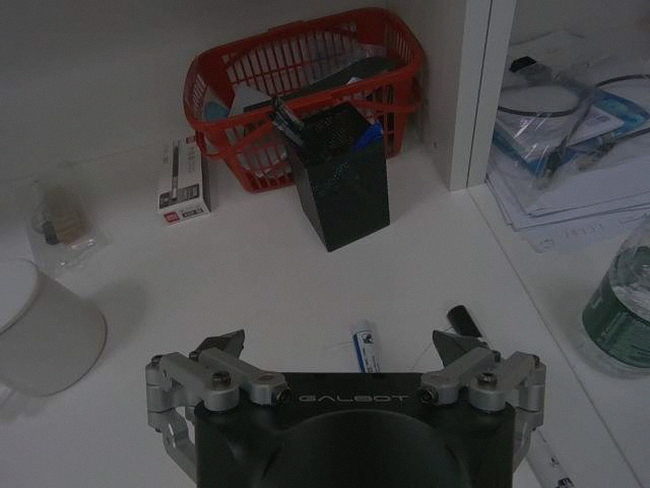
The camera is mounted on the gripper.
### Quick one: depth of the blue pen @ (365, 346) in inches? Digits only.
12.5

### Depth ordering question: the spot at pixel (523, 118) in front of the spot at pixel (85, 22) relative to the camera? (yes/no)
yes

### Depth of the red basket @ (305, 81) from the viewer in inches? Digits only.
20.8

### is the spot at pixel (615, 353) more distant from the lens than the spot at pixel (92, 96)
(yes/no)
no

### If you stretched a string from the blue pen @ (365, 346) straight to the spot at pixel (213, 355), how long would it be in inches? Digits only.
7.6

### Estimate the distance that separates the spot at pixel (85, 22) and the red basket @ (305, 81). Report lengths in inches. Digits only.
10.5

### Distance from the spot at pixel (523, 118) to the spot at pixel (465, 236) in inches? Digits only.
5.2

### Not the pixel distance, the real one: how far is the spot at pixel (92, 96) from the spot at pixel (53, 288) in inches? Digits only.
12.2

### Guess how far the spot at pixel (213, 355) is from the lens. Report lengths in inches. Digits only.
5.7

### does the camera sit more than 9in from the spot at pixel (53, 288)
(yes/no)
yes

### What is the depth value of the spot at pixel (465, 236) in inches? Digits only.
15.2

